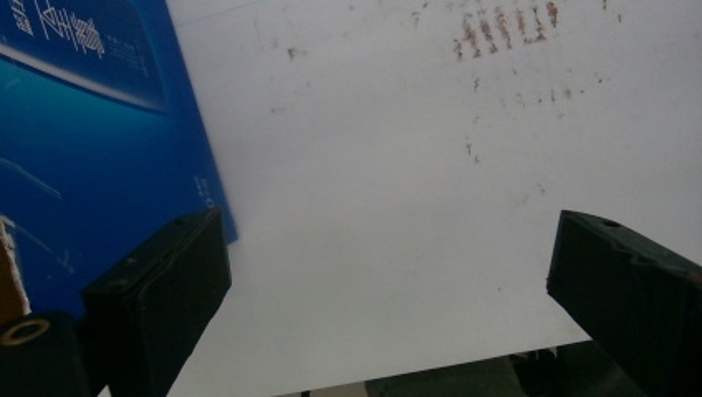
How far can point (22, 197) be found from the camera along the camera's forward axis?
0.395 feet

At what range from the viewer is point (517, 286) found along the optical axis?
26.7 centimetres

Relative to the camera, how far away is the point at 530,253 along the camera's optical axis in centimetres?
26.4

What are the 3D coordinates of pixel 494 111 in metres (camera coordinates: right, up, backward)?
(0.101, 0.062, -0.253)

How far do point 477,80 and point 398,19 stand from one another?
0.070 meters

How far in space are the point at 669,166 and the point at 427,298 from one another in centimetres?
19.3

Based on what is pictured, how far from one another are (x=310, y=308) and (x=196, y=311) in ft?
0.696

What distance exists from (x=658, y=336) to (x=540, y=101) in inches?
8.73

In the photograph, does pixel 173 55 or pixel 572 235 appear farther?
pixel 173 55

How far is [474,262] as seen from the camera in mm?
267

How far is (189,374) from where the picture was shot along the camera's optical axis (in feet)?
0.972

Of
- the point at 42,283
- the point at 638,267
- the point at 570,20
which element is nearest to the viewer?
the point at 638,267

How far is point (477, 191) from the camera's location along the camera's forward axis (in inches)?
10.26

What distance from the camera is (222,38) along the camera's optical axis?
260mm

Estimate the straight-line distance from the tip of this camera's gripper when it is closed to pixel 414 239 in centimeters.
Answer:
16.1

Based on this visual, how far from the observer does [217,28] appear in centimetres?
25.9

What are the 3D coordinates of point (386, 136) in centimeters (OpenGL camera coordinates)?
(2.5, 4.5, -26.1)

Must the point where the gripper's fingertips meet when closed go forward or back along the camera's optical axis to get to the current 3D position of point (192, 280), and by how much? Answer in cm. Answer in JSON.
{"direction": "back", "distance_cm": 3.7}

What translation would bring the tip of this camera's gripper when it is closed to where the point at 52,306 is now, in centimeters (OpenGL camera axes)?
(-11.1, -2.9, -0.8)

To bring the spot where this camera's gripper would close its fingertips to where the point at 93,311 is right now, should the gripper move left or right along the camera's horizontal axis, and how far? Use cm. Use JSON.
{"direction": "left", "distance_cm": 5.1}

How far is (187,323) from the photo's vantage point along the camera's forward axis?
74mm

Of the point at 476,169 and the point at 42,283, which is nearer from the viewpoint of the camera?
the point at 42,283

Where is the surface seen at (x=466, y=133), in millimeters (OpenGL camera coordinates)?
(82, 47, -256)

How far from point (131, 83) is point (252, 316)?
7.32 inches

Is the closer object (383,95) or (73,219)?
(73,219)

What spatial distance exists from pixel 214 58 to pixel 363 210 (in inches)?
6.16

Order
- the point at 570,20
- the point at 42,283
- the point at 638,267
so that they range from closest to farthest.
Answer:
the point at 638,267 → the point at 42,283 → the point at 570,20
